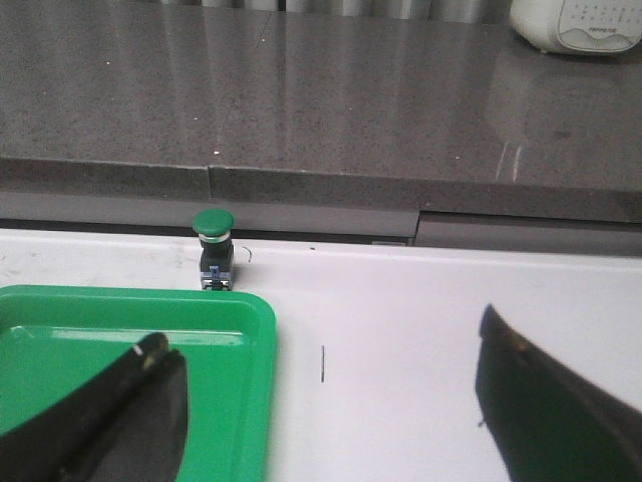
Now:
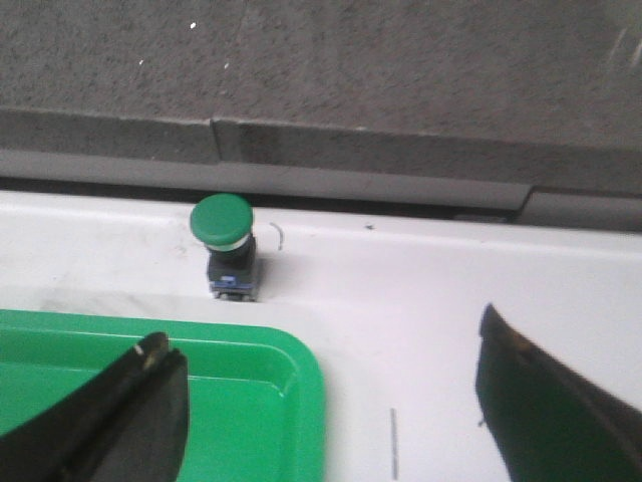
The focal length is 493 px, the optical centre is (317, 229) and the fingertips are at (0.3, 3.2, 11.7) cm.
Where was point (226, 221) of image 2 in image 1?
[216, 222]
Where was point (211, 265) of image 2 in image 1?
[202, 258]
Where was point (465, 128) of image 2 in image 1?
[369, 171]
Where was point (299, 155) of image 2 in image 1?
[264, 191]
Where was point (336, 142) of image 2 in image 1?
[288, 180]
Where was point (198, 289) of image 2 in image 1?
[190, 286]
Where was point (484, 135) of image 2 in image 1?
[379, 174]
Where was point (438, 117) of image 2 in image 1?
[353, 166]
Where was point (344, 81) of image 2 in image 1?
[294, 148]
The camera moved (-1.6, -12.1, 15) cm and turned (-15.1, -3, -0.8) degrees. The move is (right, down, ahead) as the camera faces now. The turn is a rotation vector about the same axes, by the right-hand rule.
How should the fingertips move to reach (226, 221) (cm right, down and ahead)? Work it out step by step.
In image 1: (216, 222)
Lens distortion: small
Without the rotation = (216, 222) rotated by (15.1, 3, 0.8) degrees = (240, 88)
Parallax in y = 88 - 221 = -133 px
Pixels from centre = 88 - 229 = -141 px
Depth = (focal length · move down - pixels from centre · move ahead) / parallax = (493 · (-12.1) - (-141) · 15) / (-133) = (-5965.3 - (-2115)) / (-133) = -3850.3 / (-133) = 28.9 cm
Right of the camera = (x - centre x) · depth / focal length = (226 - 317) · 28.9 / 493 = -5.3 cm
Down from the camera = (y - centre y) · depth / focal length = (221 - 229) · 28.9 / 493 = -0.5 cm
From the fingertips = (right, down, depth) - fingertips = (-5.3, -0.5, 28.9) - (0.3, 3.2, 11.7) = (-5.6, -3.7, 17.2) cm
Between the fingers? no
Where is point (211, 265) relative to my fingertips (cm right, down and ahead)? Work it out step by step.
In image 1: (202, 258)
Lens distortion: small
Without the rotation = (202, 258) rotated by (15.1, 3, 0.8) degrees = (228, 126)
Parallax in y = 126 - 265 = -139 px
Pixels from centre = 126 - 229 = -103 px
Depth = (focal length · move down - pixels from centre · move ahead) / parallax = (493 · (-12.1) - (-103) · 15) / (-139) = (-5965.3 - (-1545)) / (-139) = -4420.3 / (-139) = 31.8 cm
Right of the camera = (x - centre x) · depth / focal length = (211 - 317) · 31.8 / 493 = -6.8 cm
Down from the camera = (y - centre y) · depth / focal length = (265 - 229) · 31.8 / 493 = 2.3 cm
From the fingertips = (right, down, depth) - fingertips = (-6.8, 2.3, 31.8) - (0.3, 3.2, 11.7) = (-7.1, -0.9, 20.1) cm
Between the fingers? no
